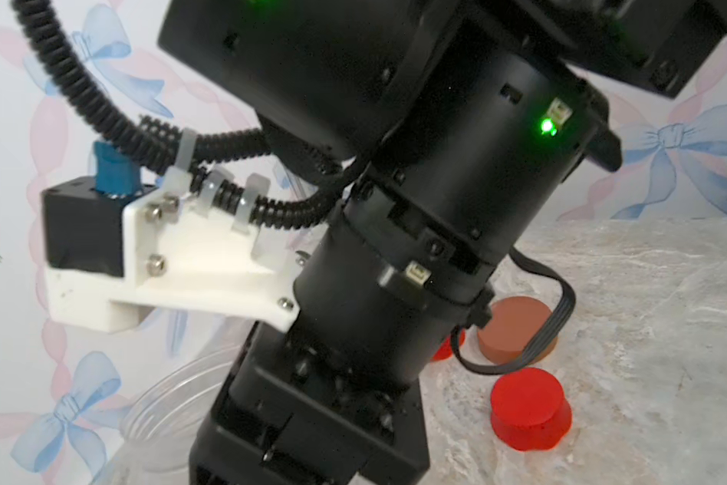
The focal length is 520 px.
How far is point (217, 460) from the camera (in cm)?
15.7
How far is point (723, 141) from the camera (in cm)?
59.3
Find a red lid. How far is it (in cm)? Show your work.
Pixel: (530, 407)
Edge pixels: (492, 411), (569, 406)
Size in the image = sqrt((569 - 492)**2 + (411 - 406)**2) = 77 px
True size ~ 6.6 cm
Depth = focal length * true size / size in the image = 520 * 6.6 / 77 = 44.6 cm
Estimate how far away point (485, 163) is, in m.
0.148
